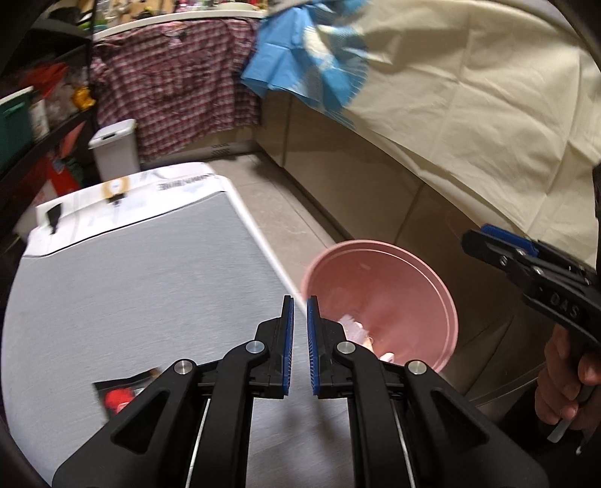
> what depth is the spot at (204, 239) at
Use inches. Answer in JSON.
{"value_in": 11.3}
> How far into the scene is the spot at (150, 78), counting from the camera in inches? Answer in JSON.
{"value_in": 25.1}
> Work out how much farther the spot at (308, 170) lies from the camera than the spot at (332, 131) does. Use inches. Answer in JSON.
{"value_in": 6.9}
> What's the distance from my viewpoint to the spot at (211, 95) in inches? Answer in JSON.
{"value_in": 33.6}
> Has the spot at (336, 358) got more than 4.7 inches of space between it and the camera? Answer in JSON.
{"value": false}
